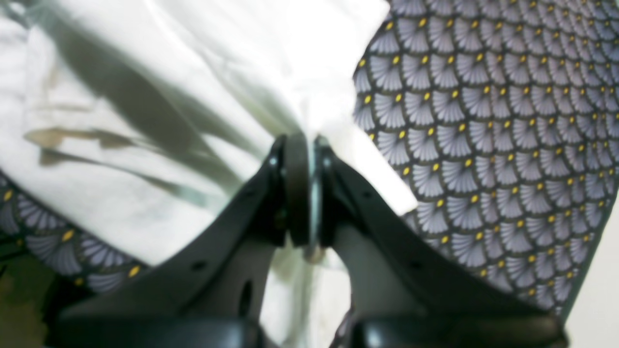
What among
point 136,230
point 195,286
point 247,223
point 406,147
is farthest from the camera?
point 406,147

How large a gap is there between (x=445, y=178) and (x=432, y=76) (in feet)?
0.265

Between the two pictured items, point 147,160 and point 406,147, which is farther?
point 406,147

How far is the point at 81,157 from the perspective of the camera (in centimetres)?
13.4

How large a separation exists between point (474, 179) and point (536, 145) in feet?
0.248

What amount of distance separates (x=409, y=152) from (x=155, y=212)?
171 mm

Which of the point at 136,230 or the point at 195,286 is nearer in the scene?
the point at 195,286

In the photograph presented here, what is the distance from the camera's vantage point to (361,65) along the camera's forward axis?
0.191m

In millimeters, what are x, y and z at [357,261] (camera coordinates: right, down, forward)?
(14, 26, 78)

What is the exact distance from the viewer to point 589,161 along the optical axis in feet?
0.809

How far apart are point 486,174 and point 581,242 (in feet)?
0.410

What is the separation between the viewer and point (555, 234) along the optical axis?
231 millimetres

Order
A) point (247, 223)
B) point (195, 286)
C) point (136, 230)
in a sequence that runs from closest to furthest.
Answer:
1. point (195, 286)
2. point (247, 223)
3. point (136, 230)

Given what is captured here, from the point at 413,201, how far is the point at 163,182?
0.539 feet

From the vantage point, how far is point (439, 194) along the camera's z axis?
20.3 cm

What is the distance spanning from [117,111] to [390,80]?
6.87 inches

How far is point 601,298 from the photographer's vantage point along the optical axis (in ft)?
0.795

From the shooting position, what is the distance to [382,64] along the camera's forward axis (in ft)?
0.642

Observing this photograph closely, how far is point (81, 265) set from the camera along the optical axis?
0.140 m

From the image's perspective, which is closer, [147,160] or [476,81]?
[147,160]

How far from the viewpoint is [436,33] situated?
0.210 meters

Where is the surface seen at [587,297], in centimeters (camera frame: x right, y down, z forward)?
(25.4, 11.4, 23.8)

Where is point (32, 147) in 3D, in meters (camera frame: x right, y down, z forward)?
(-0.137, -0.013, 0.129)
